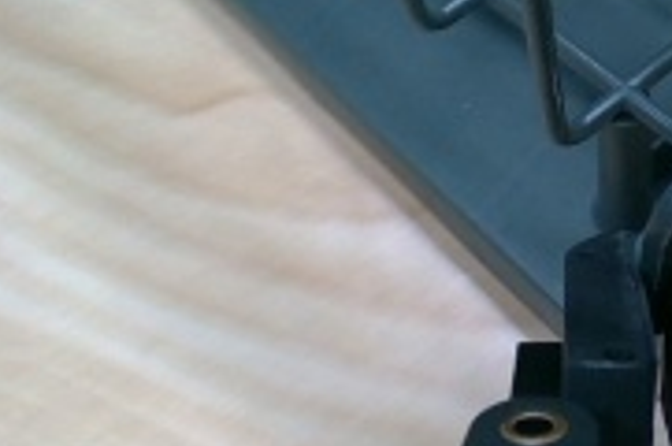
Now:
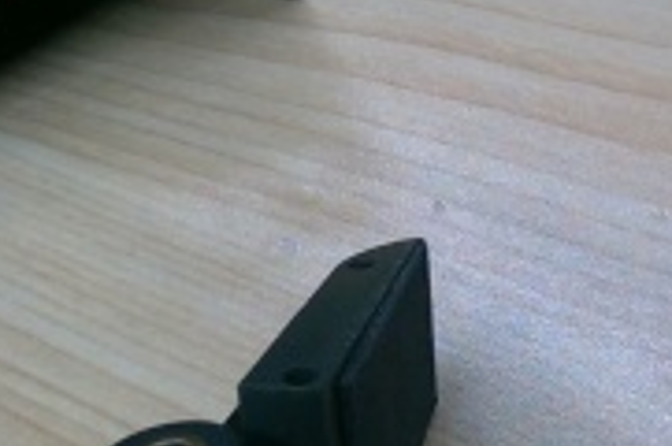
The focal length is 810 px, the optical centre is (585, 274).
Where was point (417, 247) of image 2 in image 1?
on the gripper
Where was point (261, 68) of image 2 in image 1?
out of view
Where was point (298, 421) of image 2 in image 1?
on the gripper
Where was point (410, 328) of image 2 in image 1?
on the gripper
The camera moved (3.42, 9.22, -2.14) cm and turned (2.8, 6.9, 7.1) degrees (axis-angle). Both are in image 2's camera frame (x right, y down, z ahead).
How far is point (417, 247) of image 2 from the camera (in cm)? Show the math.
In image 1: it moves with the camera, so can't triangulate
Estimated depth ≈ 9.0 cm
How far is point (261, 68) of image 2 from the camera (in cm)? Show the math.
In image 1: out of view, so can't triangulate
Estimated depth ≈ 13.3 cm
